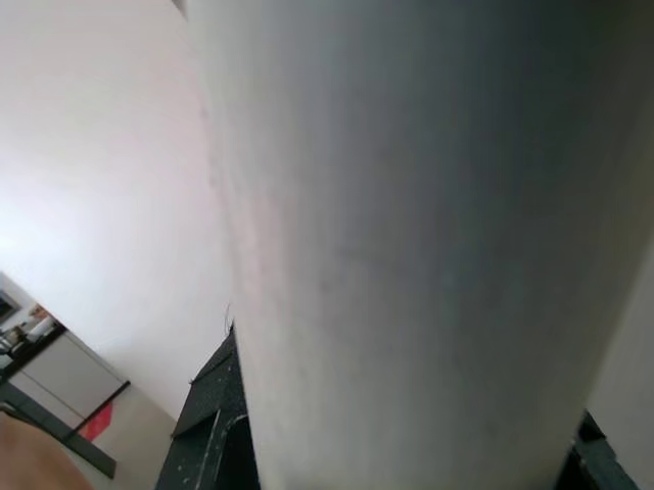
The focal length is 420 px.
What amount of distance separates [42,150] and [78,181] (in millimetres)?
81

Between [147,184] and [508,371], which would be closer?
[508,371]

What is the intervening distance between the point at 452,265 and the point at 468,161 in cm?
1.2

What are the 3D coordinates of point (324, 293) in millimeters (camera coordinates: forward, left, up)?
(53, 0, -7)

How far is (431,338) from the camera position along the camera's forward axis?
0.05 m

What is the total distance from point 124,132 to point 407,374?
834 mm

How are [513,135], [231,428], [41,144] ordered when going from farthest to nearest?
[41,144], [231,428], [513,135]

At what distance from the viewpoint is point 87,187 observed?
2.595 feet

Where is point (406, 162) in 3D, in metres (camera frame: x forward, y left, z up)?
(0.046, -0.009, 0.009)

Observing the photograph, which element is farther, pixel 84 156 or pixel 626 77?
pixel 84 156

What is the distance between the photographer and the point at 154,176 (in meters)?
0.78

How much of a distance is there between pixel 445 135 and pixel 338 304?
0.079 feet

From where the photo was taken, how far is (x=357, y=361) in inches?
2.16

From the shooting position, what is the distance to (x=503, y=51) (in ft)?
0.14

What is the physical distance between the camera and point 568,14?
4.2cm

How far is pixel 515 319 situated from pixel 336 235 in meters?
0.03

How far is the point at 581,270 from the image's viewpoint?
53 mm

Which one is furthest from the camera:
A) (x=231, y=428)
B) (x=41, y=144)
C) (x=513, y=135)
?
(x=41, y=144)

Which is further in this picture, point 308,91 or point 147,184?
point 147,184

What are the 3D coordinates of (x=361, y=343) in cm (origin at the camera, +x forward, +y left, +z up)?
(5.4, -0.5, -1.3)

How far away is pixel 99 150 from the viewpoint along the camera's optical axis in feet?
2.52

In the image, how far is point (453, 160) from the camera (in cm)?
4.6
